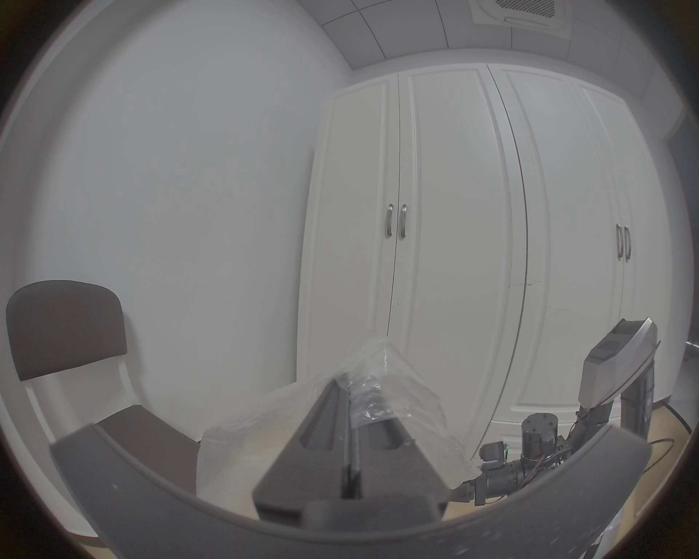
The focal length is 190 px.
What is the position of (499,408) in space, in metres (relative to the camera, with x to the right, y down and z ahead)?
(0.469, 0.401, 0.413)

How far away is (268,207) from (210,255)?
35.4cm

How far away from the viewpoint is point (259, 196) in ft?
2.50

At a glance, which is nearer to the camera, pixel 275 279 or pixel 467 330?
pixel 467 330

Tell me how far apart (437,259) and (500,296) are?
0.21 m

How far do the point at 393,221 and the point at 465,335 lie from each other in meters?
0.42

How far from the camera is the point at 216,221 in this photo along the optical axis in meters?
0.61

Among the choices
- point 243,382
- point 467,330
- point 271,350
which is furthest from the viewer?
point 271,350

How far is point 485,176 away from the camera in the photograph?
445 mm

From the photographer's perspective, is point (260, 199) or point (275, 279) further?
point (275, 279)

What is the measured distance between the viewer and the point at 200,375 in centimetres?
58.1

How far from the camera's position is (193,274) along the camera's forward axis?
1.837 feet

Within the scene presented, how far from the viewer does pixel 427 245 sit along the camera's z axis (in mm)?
544

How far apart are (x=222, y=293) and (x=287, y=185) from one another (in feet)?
2.06

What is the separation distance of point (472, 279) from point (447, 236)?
14.6 centimetres

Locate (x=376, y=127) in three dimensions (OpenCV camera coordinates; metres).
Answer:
(0.107, -0.604, 0.614)

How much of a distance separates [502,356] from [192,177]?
116.4cm

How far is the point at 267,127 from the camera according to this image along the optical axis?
702 mm

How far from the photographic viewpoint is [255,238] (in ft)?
2.57

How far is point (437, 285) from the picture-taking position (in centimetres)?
52.9

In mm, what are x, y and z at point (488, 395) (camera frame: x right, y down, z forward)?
(429, 356, 436)

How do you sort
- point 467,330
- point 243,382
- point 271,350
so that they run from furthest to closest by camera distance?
point 271,350
point 243,382
point 467,330

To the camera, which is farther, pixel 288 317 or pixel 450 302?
pixel 288 317
